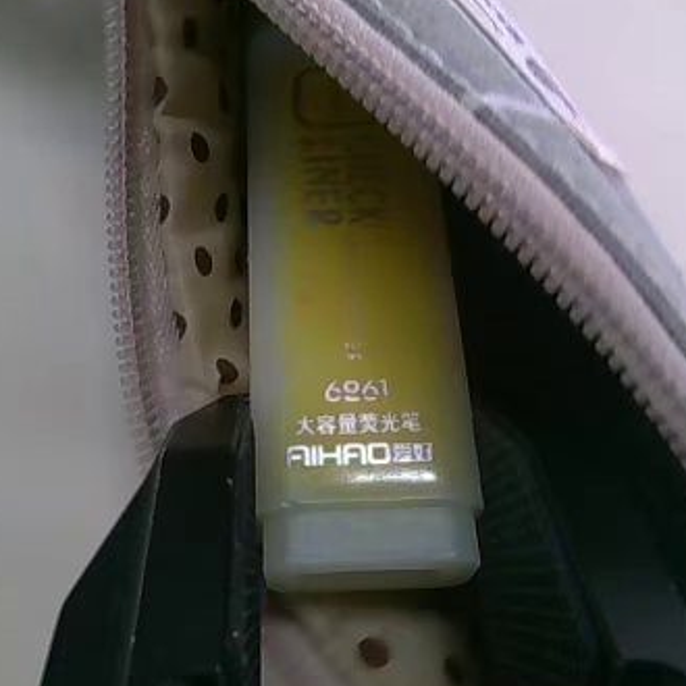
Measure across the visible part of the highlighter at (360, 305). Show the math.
Actual size ≈ 2.2 cm
Edges: (250, 312), (453, 300)
Size in the image = √((453 - 250)² + (312 - 300)²) = 203 px
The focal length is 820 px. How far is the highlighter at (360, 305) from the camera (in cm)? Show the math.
Depth = focal length · actual size / size in the image = 820 · 2.2 / 203 = 8.9 cm
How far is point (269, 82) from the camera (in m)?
0.102
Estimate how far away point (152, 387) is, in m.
0.099
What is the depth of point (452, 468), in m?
0.081
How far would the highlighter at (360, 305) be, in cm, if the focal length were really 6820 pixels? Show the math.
Depth = focal length · actual size / size in the image = 6820 · 2.2 / 203 = 73.9 cm
